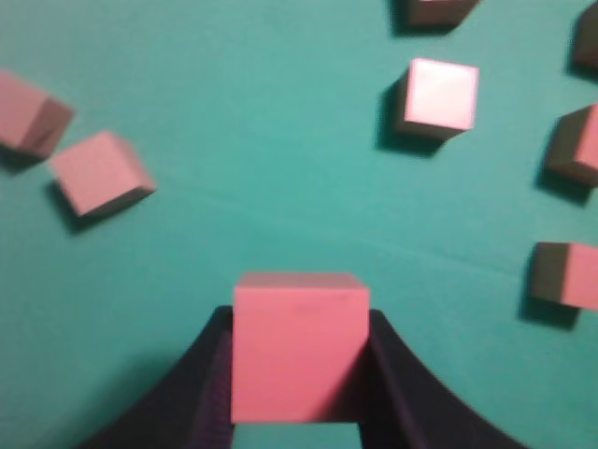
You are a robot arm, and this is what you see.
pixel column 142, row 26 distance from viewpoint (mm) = 236
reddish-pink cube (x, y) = column 300, row 345
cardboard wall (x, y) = Cardboard wall not found.
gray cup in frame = N.
